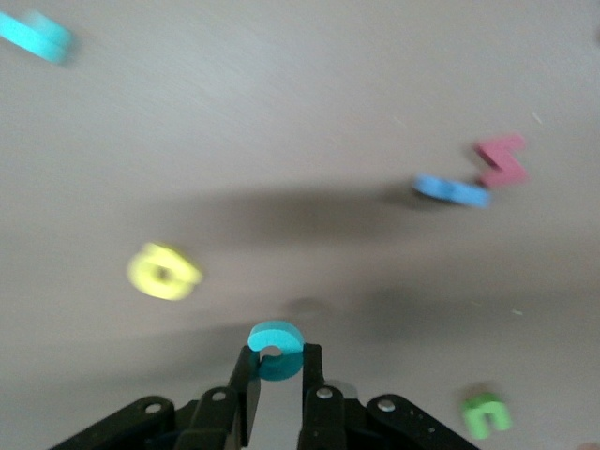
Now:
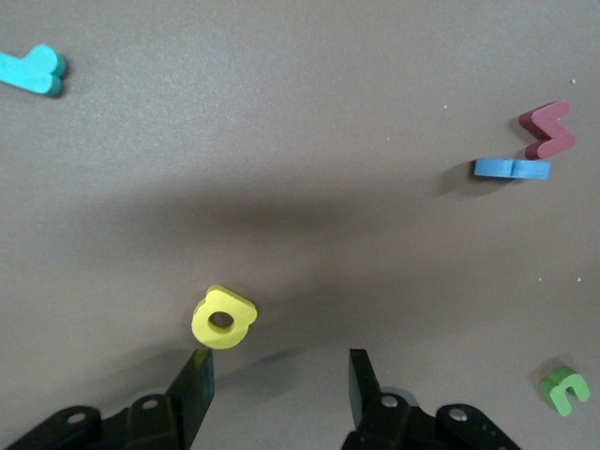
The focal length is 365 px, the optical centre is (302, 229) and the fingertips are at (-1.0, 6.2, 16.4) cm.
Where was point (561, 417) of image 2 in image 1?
[476, 439]
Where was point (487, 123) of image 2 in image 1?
[441, 145]
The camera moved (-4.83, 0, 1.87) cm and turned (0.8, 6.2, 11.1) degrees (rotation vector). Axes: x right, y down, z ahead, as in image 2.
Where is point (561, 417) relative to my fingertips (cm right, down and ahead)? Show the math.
In image 1: (476, 439)
Lens distortion: small
With the camera's turn undone = (476, 439) rotated by (-0.8, -6.2, -11.1) degrees = (466, 403)
Shift in x = 466 - 561 = -95 px
Pixels from centre = 466 - 302 = 164 px
Depth = (focal length · move right - pixels from centre · move ahead) / shift = (365 · (-4.83) - 164 · 1.87) / (-95) = (-1762.95 - 306.68) / (-95) = -2069.63 / (-95) = 21.8 cm
Right of the camera ≈ 15.6 cm
Down from the camera ≈ 11.4 cm
From the fingertips = (right, down, depth) - fingertips = (15.6, 11.4, 21.8) - (-1.0, 6.2, 16.4) = (16.6, 5.2, 5.4) cm
Is that point where the fingertips would close? no
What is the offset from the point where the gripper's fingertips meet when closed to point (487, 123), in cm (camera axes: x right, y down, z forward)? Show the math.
In image 1: (441, 145)
Lens distortion: small
With the camera's turn undone = (441, 145) rotated by (-0.8, -6.2, -11.1) degrees = (380, 132)
Shift in x = 380 - 487 = -107 px
Pixels from centre = 380 - 302 = 78 px
Depth = (focal length · move right - pixels from centre · move ahead) / shift = (365 · (-4.83) - 78 · 1.87) / (-107) = (-1762.95 - 145.86) / (-107) = -1908.81 / (-107) = 17.8 cm
Right of the camera = (x - centre x) · depth / focal length = (487 - 302) · 17.8 / 365 = 9.0 cm
Down from the camera = (y - centre y) · depth / focal length = (123 - 229) · 17.8 / 365 = -5.2 cm
From the fingertips = (right, down, depth) - fingertips = (9.0, -5.2, 17.8) - (-1.0, 6.2, 16.4) = (10.0, -11.4, 1.4) cm
Is that point where the fingertips would close? no
